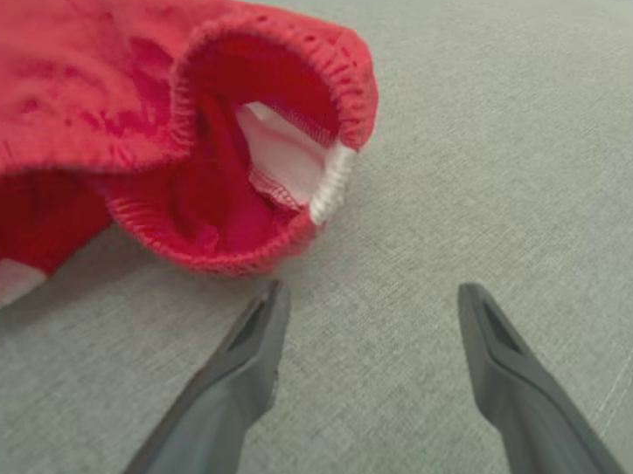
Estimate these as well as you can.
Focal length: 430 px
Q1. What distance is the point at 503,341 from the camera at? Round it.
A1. 3 in.

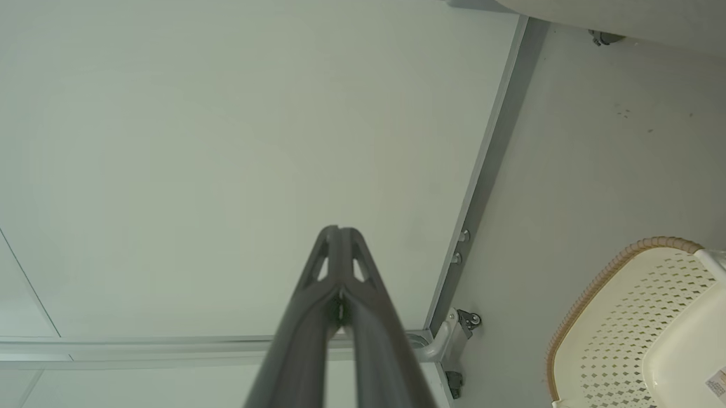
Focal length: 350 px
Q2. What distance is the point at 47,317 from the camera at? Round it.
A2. 36 in.

